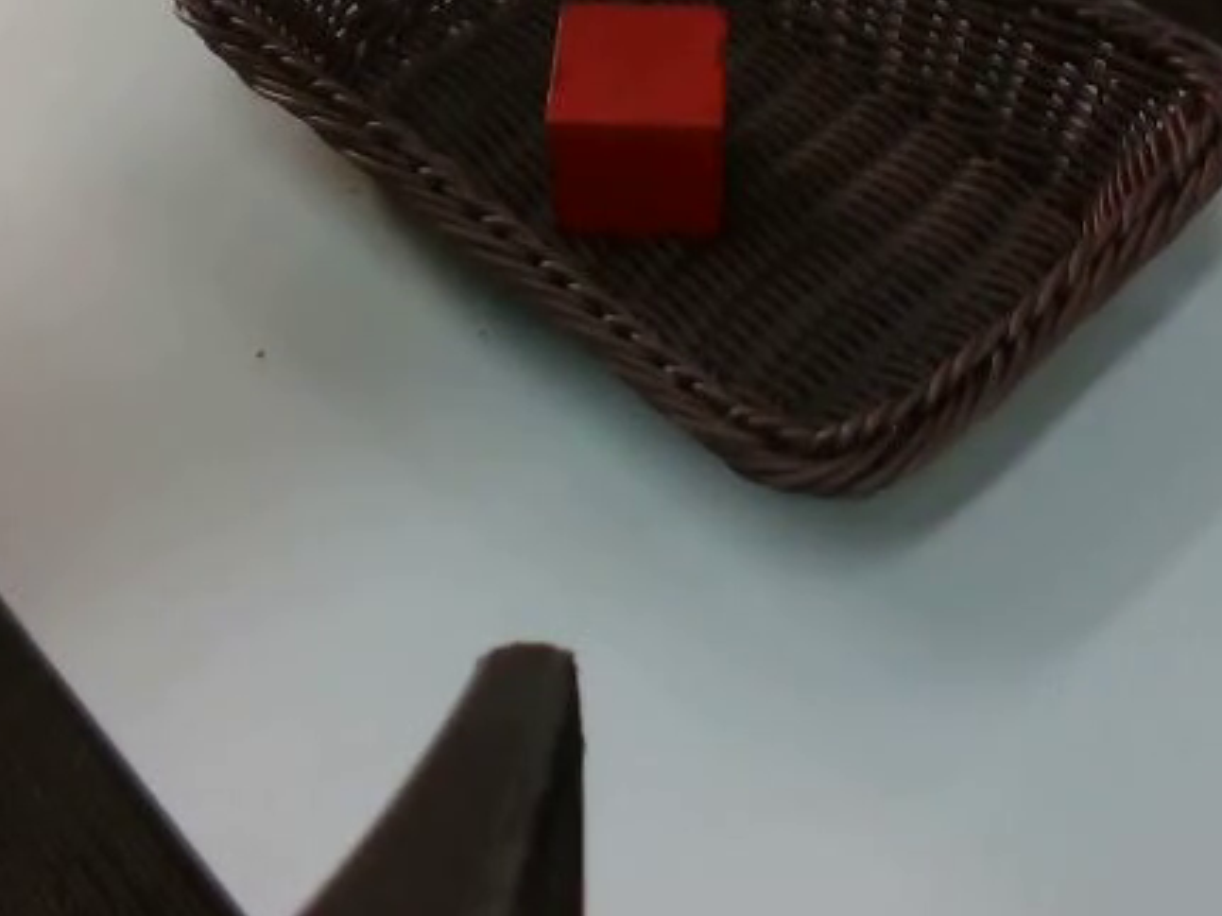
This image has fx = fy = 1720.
[request] I'm about to grab the small red block. How wide is it? Report lengths in inches. No need to be exact. Answer in a sentence.
[reply] The small red block is roughly 2 in across.
